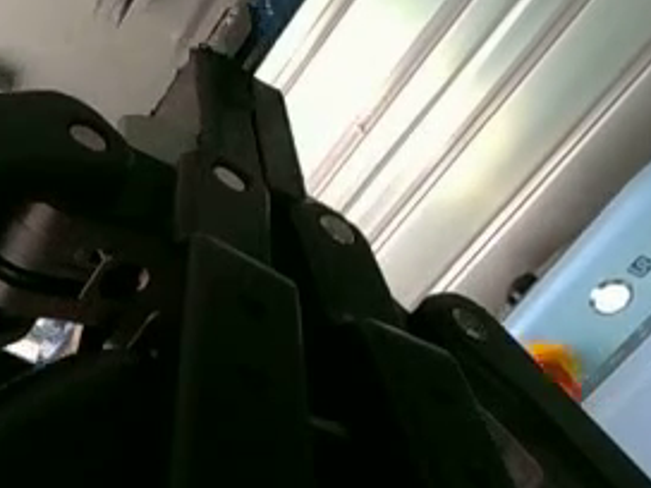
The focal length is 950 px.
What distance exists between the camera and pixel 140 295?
0.358 ft

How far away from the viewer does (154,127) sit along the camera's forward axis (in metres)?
0.14

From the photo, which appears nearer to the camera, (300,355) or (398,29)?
(300,355)

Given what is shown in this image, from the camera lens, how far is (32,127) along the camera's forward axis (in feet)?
0.35

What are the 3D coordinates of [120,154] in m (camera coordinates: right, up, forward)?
(-0.025, 0.011, 0.114)

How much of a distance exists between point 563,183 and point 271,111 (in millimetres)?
296

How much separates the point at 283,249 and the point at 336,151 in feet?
0.94

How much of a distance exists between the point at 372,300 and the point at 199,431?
50 mm

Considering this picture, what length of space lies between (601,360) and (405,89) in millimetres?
146

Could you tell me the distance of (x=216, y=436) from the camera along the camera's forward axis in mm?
78

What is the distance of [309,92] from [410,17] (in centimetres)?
5.0

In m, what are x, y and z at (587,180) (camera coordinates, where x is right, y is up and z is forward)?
(0.111, 0.028, 0.433)

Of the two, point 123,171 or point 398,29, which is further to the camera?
point 398,29

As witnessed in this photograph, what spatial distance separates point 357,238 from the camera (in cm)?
13.7

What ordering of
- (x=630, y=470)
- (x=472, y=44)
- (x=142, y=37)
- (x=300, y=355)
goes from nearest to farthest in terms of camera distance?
(x=300, y=355) → (x=630, y=470) → (x=142, y=37) → (x=472, y=44)

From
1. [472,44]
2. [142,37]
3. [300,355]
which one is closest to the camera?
[300,355]

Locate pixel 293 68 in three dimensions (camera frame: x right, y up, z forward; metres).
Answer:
(-0.014, 0.072, 0.389)

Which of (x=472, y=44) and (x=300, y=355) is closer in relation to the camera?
(x=300, y=355)

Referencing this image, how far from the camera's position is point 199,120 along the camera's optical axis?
0.14 m

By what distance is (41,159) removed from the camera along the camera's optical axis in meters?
0.10

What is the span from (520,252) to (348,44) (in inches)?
5.18

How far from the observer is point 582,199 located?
1.439 ft

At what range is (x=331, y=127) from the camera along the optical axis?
40.5cm
